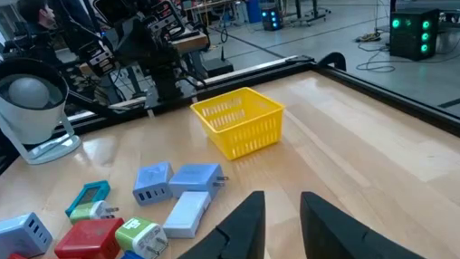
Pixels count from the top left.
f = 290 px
<question>Which object is closer to the gripper's fingertips in 3D space, the light blue block seen at (x=198, y=177) or the light blue cube seen at (x=17, y=235)?</question>
<answer>light blue block</answer>
<question>Is the red plastic block seen at (x=88, y=243) more than 620 mm distant from the gripper fingertips along a straight line?</question>
<answer>no</answer>
